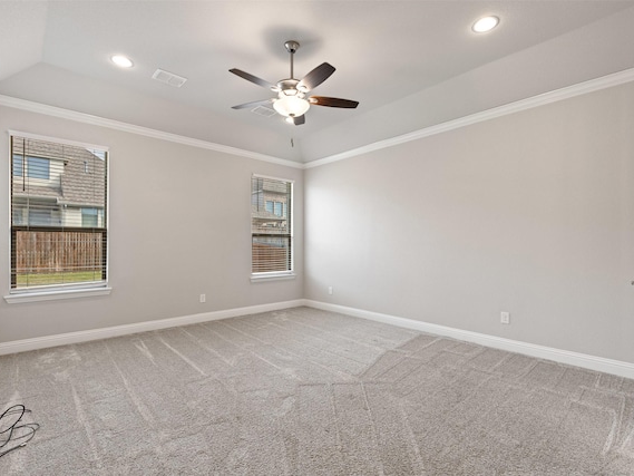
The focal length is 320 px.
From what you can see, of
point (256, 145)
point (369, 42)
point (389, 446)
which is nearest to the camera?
point (389, 446)

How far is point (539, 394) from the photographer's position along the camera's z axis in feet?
8.57

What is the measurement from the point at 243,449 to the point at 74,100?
4251mm

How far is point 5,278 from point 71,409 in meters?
2.14

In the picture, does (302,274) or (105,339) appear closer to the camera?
(105,339)

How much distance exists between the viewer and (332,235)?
5793mm

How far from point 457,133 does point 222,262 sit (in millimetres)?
3980

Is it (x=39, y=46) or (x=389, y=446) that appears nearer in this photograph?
(x=389, y=446)

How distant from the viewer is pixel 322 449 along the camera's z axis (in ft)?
6.29

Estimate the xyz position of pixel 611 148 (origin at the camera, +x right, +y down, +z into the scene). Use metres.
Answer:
(2.81, -0.85, 3.01)

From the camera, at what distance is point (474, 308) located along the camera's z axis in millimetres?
3957

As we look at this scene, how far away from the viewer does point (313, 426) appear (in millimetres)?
2161

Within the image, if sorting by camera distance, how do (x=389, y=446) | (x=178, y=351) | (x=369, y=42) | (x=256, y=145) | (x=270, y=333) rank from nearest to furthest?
(x=389, y=446)
(x=369, y=42)
(x=178, y=351)
(x=270, y=333)
(x=256, y=145)

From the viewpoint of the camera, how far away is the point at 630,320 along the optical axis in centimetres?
292

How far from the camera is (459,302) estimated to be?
4.09 m

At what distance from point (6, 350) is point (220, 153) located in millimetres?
3615

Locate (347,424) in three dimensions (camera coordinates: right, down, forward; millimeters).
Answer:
(207, 1272, 2182)

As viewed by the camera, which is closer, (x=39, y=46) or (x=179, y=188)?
(x=39, y=46)

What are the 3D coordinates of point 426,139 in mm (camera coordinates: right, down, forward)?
(1529, -1371, 4444)

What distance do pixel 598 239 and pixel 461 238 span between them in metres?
1.35

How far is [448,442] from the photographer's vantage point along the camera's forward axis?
199cm

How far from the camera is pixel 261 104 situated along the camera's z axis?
324 cm

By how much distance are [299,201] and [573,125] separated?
169 inches
